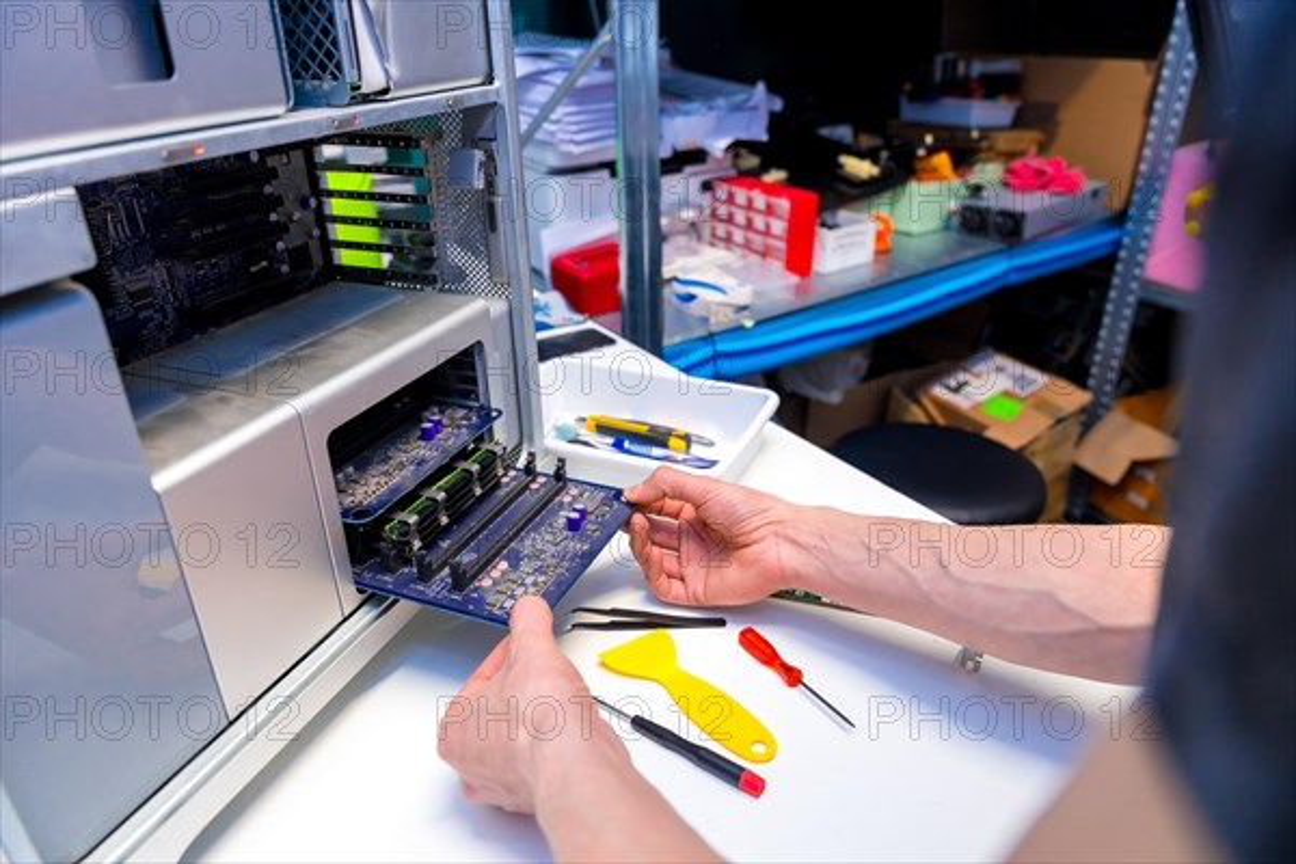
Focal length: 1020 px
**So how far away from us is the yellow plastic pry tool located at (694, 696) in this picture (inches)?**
27.8 inches

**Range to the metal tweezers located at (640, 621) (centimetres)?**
77.8 centimetres

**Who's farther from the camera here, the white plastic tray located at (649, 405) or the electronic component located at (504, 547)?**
The white plastic tray

